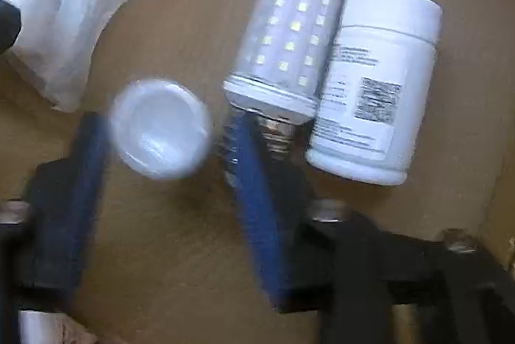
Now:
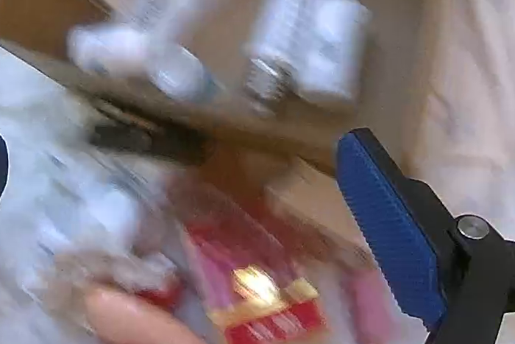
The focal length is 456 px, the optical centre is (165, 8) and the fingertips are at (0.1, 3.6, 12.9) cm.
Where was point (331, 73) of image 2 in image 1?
[378, 140]
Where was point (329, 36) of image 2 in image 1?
[376, 68]
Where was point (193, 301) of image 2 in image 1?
out of view
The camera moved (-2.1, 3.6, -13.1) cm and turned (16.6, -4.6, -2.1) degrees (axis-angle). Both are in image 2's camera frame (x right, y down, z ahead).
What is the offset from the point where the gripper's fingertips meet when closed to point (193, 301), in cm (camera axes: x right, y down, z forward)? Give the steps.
Match in image 1: out of view, so can't triangulate
Depth ~ 20.6 cm
Right of the camera ~ 1.5 cm
Down from the camera ~ 15.6 cm
Offset = (right, down, depth) - fingertips = (1.5, 15.6, 20.6) - (0.1, 3.6, 12.9) = (1.4, 12.0, 7.7) cm
Between the fingers? no
